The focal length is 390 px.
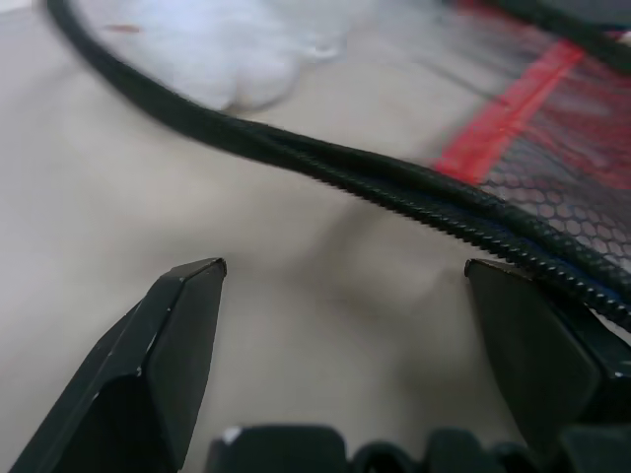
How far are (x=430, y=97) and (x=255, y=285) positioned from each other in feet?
0.359

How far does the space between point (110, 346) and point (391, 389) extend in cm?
5.9

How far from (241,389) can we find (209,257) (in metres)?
0.034

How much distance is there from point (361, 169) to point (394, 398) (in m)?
0.051

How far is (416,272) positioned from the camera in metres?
0.105

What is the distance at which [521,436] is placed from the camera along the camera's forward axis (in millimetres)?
80

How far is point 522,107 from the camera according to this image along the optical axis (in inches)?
5.45

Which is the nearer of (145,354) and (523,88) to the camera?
(145,354)

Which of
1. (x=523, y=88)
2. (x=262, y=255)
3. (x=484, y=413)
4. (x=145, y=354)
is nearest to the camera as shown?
(x=145, y=354)

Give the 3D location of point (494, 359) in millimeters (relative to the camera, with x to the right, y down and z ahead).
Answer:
(39, 27, 85)

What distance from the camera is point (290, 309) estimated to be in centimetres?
9.9

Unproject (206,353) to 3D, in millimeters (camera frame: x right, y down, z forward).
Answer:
(-23, 25, 83)

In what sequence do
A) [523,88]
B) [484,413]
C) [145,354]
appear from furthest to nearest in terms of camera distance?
[523,88], [484,413], [145,354]

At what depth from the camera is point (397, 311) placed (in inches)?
3.89

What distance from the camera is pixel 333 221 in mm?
112

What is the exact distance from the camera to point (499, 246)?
0.231 ft

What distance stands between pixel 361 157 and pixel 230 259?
0.155 ft

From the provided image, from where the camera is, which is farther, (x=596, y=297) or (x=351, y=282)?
(x=351, y=282)

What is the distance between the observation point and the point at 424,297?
0.334 feet

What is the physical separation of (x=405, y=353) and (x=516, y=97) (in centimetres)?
10.8

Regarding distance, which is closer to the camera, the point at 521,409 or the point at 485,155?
the point at 521,409

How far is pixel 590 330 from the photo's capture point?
0.207 ft

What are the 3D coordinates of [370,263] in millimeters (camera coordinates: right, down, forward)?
(15, 7, 106)
